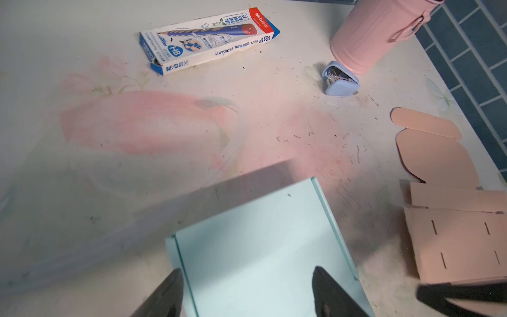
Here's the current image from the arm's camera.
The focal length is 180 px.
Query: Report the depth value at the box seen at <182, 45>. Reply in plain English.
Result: In this image, the depth of the box seen at <182, 45> is roughly 22.2 cm.
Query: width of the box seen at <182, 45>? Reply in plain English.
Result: Measured across, the box seen at <182, 45> comes to 5.6 cm.
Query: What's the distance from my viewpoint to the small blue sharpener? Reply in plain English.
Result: From the lens, the small blue sharpener is about 27.6 cm away.
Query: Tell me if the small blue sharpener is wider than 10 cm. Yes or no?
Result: No.
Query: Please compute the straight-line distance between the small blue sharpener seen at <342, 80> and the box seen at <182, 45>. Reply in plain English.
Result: Going straight from the small blue sharpener seen at <342, 80> to the box seen at <182, 45> covers 23.6 cm.
